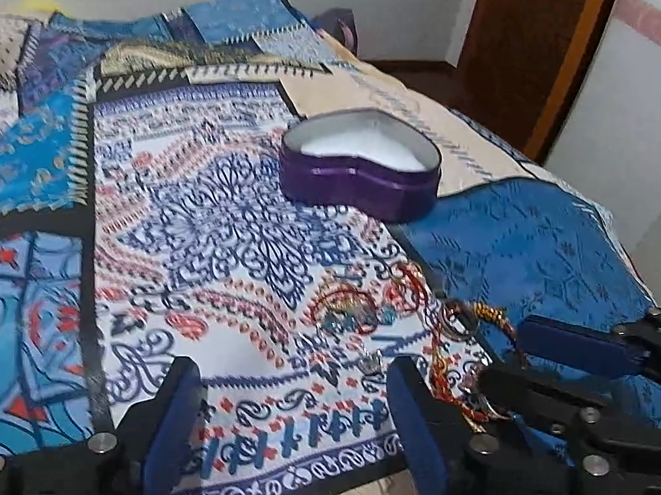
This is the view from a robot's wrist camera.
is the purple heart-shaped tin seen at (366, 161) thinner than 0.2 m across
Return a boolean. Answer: true
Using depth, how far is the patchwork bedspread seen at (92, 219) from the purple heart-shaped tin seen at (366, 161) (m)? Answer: 0.160
